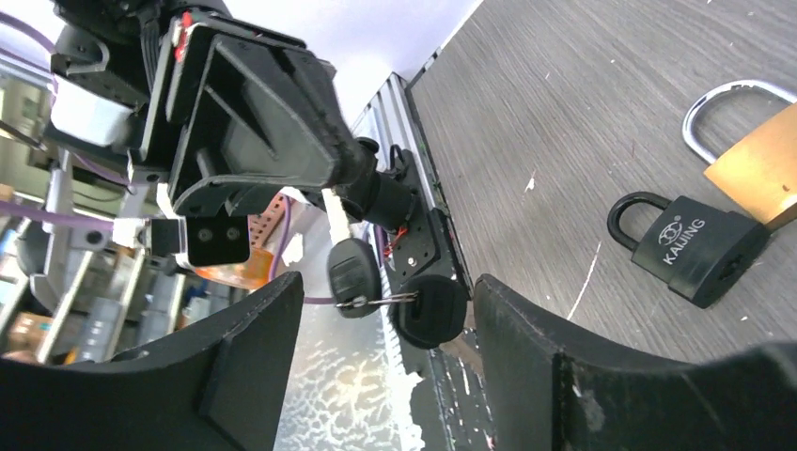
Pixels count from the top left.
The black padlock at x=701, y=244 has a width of 5.2 cm.
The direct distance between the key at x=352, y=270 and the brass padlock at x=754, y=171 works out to 24.7 cm.
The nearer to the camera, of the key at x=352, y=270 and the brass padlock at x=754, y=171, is the key.
